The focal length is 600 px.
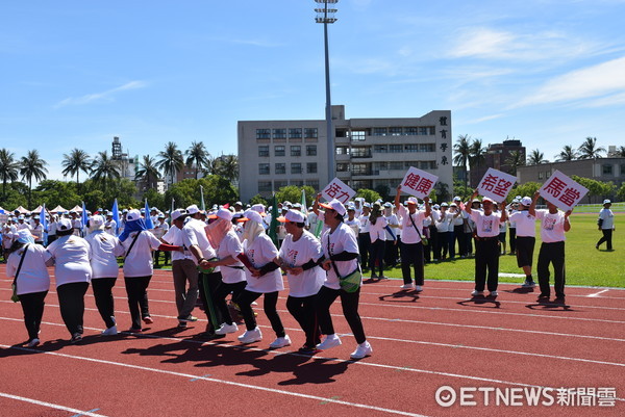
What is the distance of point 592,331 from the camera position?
29.7 ft

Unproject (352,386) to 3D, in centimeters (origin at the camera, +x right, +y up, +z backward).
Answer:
(44, -194, -651)

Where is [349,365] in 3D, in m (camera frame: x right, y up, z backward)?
(0.46, -1.94, -7.38)

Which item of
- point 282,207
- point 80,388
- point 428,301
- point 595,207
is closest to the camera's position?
point 80,388

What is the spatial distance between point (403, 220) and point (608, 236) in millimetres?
12584

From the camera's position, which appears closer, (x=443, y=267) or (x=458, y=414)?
(x=458, y=414)

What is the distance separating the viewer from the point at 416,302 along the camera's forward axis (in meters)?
12.2

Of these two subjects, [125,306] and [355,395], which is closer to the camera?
[355,395]

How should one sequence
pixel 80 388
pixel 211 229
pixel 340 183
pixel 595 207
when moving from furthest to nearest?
pixel 595 207
pixel 340 183
pixel 211 229
pixel 80 388

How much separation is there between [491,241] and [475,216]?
2.08 ft

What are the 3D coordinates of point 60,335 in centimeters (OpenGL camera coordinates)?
(-422, -213, -1002)

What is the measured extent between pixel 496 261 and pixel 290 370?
667 centimetres

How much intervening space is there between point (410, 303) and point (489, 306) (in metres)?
1.54

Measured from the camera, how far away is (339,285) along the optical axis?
770cm

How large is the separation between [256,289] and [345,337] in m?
1.72

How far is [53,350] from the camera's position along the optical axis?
346 inches

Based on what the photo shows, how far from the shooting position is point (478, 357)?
7.64m

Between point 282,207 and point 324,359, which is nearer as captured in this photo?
point 324,359

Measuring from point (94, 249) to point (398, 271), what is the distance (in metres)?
10.4

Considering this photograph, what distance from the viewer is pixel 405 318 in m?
10.5

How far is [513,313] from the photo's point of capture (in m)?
10.6

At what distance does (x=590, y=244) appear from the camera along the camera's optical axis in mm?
24531

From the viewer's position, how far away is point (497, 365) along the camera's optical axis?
7230 mm
